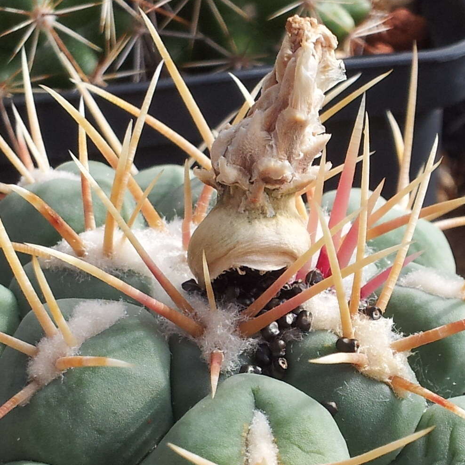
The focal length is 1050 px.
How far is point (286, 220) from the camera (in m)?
0.106
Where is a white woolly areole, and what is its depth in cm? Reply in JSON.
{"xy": [131, 260], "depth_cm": 11.3}
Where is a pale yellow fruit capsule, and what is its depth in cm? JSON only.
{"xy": [268, 161], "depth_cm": 9.9}
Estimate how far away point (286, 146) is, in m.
0.100
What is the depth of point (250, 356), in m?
0.105
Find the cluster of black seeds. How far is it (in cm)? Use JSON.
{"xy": [280, 328], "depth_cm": 10.6}
